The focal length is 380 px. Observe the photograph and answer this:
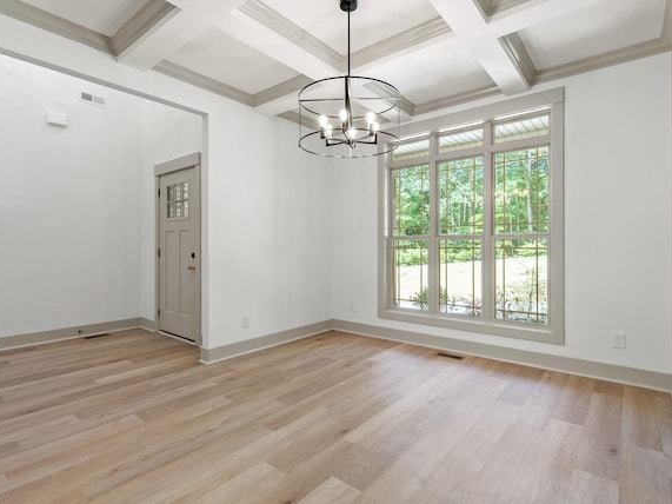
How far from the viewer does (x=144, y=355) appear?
4.10 meters

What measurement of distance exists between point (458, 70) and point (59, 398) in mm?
4440

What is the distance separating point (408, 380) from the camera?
331cm

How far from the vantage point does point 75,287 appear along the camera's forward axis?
4.87m

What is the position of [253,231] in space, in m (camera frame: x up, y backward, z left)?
(0.24, -4.35, 0.96)

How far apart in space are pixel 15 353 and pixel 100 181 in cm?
234

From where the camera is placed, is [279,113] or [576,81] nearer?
[576,81]

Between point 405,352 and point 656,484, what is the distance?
7.97 feet

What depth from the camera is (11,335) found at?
4.30m

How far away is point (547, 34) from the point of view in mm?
2991

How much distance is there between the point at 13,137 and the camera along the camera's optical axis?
14.3 feet

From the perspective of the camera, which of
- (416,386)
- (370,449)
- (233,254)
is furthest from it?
(233,254)

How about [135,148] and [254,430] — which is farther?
[135,148]

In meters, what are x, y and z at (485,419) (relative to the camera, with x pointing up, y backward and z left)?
(-1.15, -2.58, -1.02)

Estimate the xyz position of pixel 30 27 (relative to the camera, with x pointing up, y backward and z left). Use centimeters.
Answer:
(158, -264, 216)

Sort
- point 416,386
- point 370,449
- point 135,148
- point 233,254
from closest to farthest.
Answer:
point 370,449
point 416,386
point 233,254
point 135,148

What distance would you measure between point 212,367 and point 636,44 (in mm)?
4684

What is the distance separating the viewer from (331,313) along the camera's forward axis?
5386 millimetres

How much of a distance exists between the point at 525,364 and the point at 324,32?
3540 millimetres

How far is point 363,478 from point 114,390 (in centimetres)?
229

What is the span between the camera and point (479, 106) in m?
4.03

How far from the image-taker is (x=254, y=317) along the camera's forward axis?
4.34 metres

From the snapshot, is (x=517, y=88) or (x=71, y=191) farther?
(x=71, y=191)
